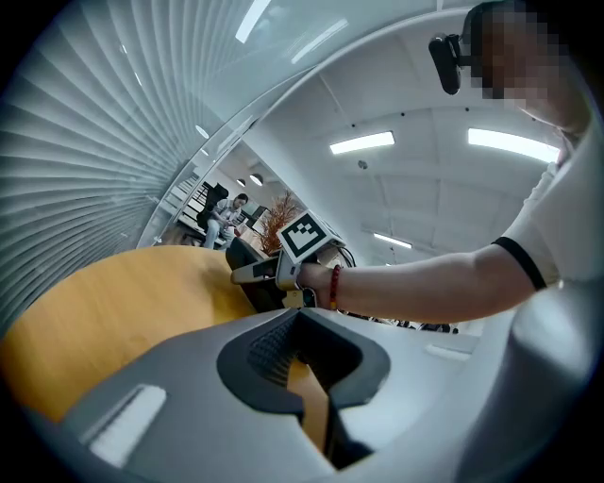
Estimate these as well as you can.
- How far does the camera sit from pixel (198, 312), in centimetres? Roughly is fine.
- approx. 15 cm
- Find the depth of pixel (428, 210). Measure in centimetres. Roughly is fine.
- approx. 301 cm
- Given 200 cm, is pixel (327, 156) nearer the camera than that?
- no
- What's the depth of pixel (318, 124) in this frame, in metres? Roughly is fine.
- approx. 2.88 m
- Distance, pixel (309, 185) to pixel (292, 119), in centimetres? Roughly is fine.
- approx. 185 cm
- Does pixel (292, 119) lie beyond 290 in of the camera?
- no
